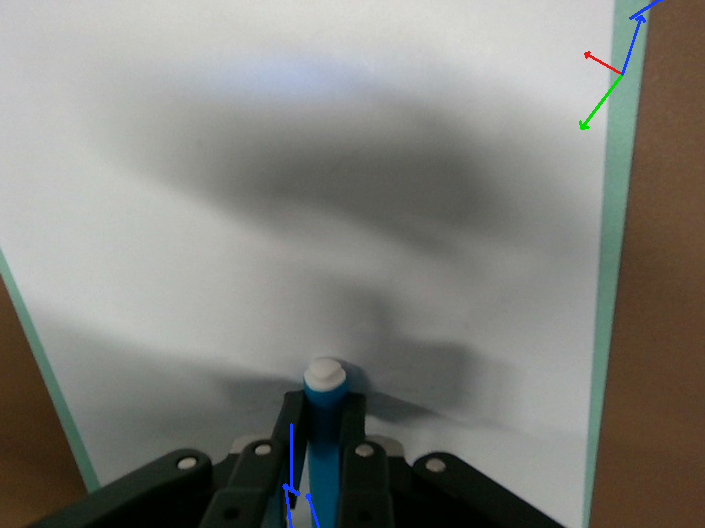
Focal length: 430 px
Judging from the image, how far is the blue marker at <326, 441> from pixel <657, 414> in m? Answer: 0.124 meters
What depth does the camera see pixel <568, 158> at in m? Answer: 0.130 meters
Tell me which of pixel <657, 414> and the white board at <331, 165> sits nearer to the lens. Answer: the white board at <331, 165>
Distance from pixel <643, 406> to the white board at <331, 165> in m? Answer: 0.145 meters
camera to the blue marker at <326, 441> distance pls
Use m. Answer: 0.151 meters
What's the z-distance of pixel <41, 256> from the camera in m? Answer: 0.157 meters
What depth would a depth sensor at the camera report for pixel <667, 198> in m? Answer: 0.132 meters
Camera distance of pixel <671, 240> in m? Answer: 0.136 meters
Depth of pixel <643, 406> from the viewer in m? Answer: 0.158 meters
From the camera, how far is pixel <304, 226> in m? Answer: 0.144 meters
